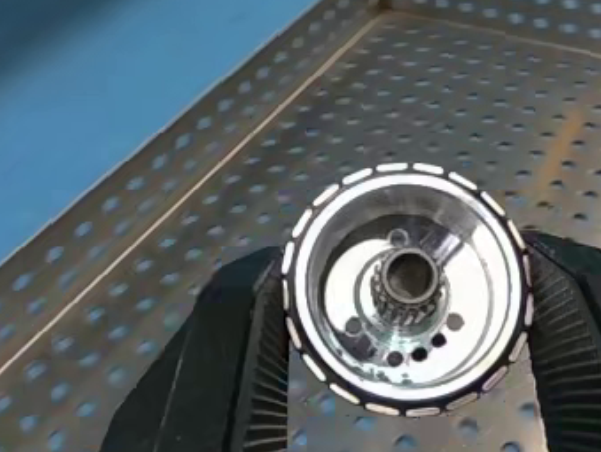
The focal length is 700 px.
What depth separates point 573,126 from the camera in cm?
32.4

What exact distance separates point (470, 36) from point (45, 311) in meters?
0.262

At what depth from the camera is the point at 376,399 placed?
9.2cm

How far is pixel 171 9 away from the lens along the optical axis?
48.7 centimetres

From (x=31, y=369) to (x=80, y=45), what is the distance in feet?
0.865

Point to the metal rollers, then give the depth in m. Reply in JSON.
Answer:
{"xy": [408, 312], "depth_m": 0.093}

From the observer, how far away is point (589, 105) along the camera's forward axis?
1.094 feet

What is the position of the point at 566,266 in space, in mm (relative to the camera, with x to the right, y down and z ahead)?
(32, 5, 83)

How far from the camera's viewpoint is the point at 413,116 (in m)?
0.347

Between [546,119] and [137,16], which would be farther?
[137,16]

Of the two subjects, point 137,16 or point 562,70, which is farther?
point 137,16

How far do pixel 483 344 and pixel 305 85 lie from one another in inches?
11.85

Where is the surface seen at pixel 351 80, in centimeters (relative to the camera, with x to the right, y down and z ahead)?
(2.8, -7.9, 37.5)

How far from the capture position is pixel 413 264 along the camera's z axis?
9.4 centimetres

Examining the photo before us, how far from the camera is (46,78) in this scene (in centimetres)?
45.0

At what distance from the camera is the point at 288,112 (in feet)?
1.193

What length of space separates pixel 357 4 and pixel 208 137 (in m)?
0.131
